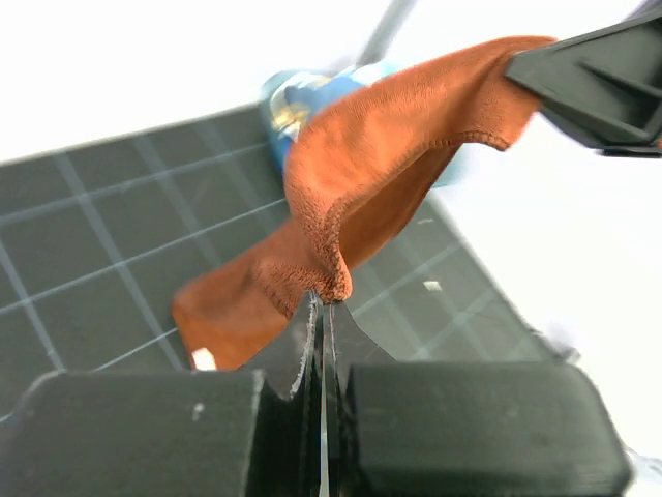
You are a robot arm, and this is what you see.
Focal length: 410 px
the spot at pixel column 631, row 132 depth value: 21 centimetres
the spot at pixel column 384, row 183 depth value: 21 centimetres
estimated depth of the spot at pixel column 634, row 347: 71 centimetres
